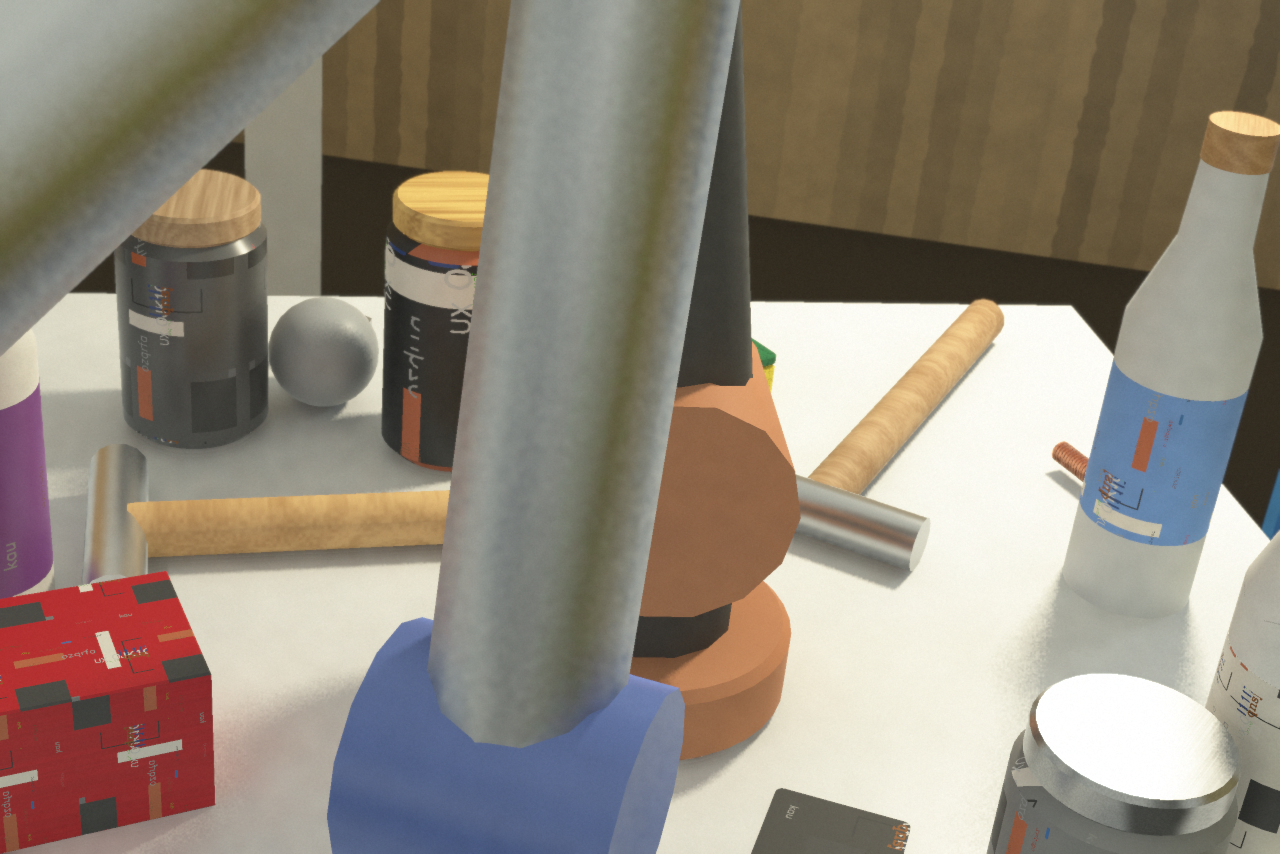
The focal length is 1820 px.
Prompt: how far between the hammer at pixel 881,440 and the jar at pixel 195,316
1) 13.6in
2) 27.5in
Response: 1

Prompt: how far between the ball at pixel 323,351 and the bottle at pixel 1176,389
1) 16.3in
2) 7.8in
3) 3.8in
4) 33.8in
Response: 1

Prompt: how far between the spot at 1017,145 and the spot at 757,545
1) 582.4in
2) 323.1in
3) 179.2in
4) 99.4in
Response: 4

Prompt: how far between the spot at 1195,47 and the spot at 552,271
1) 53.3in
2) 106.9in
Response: 2

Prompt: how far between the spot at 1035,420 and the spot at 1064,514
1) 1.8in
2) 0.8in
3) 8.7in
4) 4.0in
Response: 4

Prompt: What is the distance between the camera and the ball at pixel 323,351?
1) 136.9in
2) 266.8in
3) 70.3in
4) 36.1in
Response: 4

